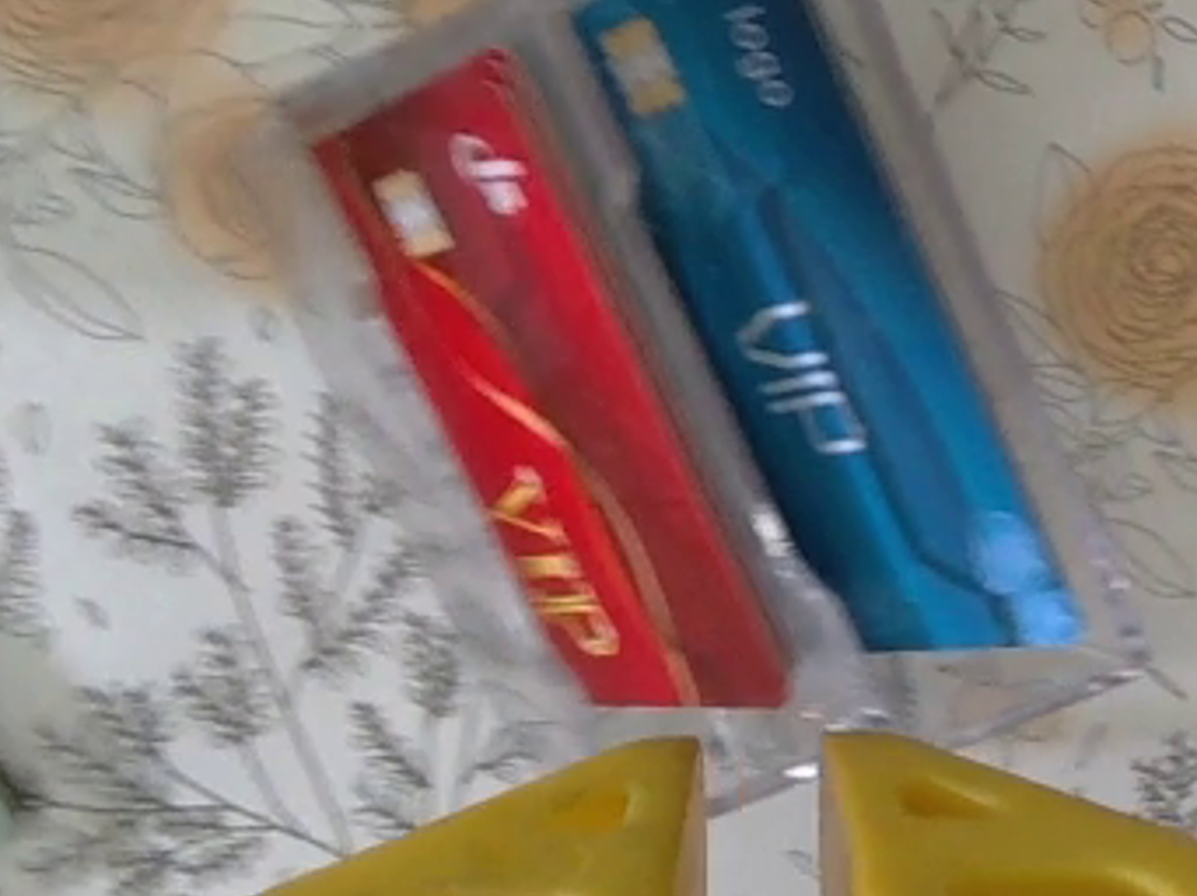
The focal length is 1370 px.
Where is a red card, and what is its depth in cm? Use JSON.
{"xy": [446, 176], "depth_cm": 16.8}
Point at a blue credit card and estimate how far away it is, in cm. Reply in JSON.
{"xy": [796, 264], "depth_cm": 16.3}
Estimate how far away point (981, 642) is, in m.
0.172
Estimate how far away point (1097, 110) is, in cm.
21.8
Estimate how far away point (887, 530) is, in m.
0.171
